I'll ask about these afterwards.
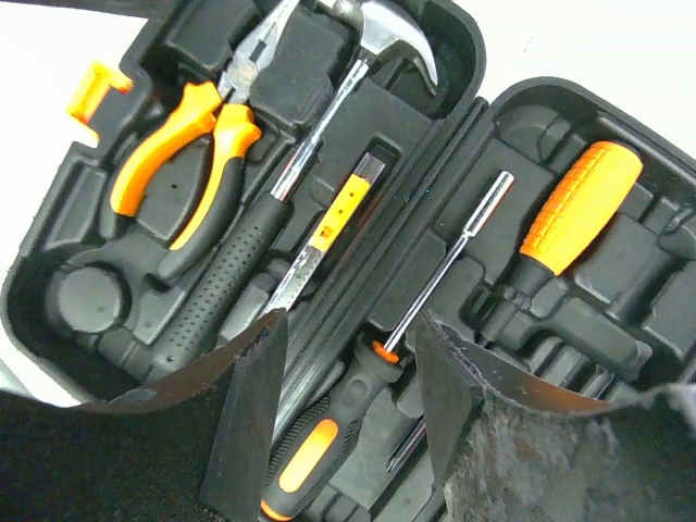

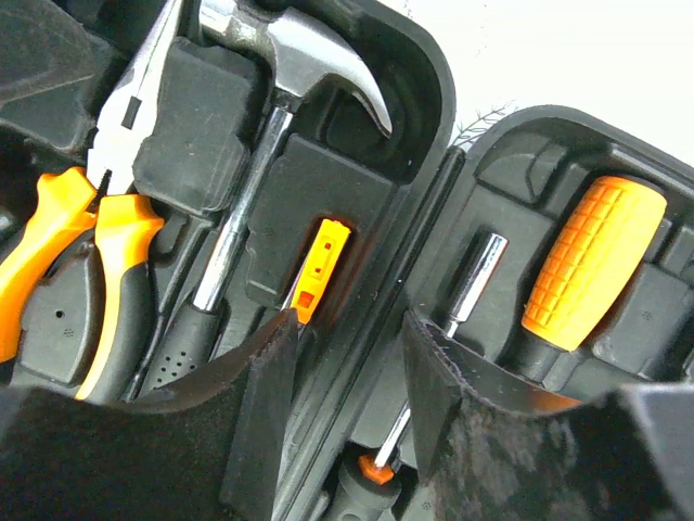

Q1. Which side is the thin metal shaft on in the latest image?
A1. left

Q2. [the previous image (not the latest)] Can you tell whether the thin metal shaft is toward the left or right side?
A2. right

